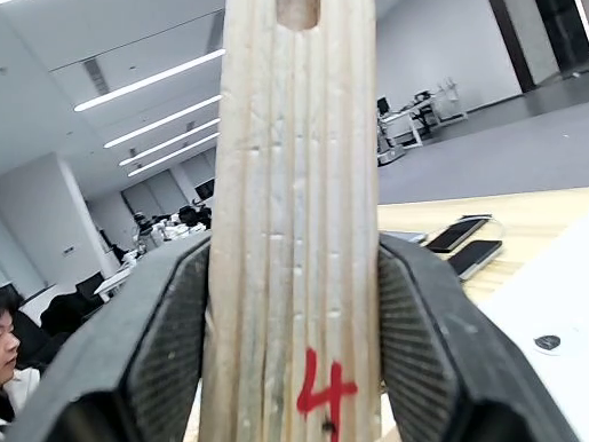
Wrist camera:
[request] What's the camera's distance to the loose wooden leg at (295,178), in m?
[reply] 0.080
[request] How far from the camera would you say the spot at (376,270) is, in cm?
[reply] 8.1
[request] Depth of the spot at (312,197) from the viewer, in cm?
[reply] 7.9
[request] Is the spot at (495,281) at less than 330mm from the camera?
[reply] No.
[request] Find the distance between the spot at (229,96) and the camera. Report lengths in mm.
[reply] 81
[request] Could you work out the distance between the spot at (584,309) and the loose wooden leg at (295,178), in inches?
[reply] 20.5
